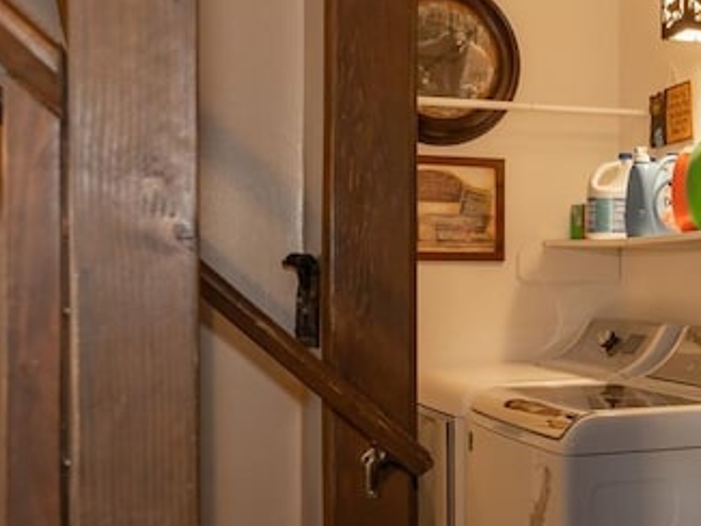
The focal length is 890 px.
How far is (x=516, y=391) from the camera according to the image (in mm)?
2390

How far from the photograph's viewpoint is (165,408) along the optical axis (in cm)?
65

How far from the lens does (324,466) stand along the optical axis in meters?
1.47

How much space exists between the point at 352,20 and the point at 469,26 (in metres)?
1.85

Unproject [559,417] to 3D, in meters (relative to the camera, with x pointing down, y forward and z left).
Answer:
(0.37, 2.07, -0.50)

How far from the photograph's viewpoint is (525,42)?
3.25 metres

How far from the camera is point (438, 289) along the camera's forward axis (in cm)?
315

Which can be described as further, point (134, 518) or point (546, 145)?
point (546, 145)

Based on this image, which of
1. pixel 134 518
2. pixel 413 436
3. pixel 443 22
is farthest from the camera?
pixel 443 22

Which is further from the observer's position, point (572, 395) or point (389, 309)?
point (572, 395)

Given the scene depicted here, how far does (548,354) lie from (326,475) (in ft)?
6.37

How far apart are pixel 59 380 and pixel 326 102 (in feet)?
2.94

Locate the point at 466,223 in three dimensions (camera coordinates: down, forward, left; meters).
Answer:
(-0.14, 3.17, -0.42)

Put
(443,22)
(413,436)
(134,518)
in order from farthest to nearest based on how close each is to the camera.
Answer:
(443,22) → (413,436) → (134,518)

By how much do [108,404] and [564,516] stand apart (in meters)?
1.57

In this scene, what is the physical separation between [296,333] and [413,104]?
459 mm

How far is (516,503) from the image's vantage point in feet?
7.13

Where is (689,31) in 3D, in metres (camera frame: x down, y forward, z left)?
(-0.73, 2.72, -1.07)

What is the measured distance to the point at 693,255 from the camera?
2.88 m

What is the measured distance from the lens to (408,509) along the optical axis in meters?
1.47

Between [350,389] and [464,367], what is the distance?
5.82 ft

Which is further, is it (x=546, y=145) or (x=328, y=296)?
(x=546, y=145)

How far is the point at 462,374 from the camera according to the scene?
2.83 meters
